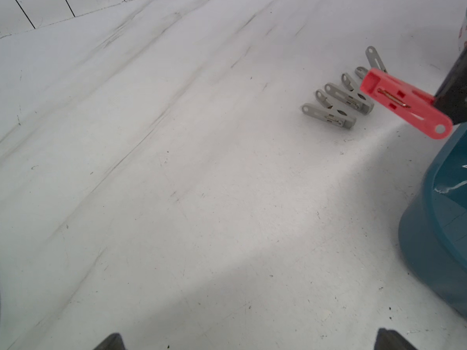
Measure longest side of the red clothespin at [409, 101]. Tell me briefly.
The overall length of the red clothespin at [409, 101] works out to 44 millimetres.
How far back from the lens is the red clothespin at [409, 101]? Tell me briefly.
The red clothespin at [409, 101] appears at a camera distance of 117 millimetres.
